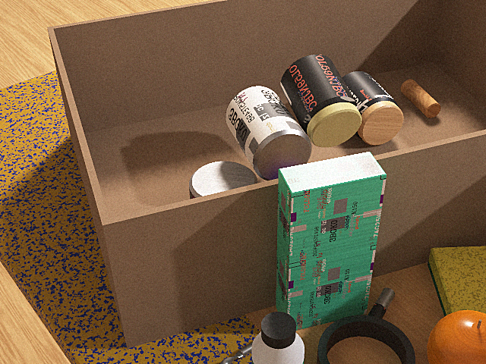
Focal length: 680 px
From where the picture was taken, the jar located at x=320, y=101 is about 30.9 inches away.
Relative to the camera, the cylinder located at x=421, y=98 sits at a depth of 39.3 inches.
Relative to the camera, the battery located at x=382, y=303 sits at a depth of 28.0 inches.
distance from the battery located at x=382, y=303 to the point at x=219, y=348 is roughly 6.9 inches
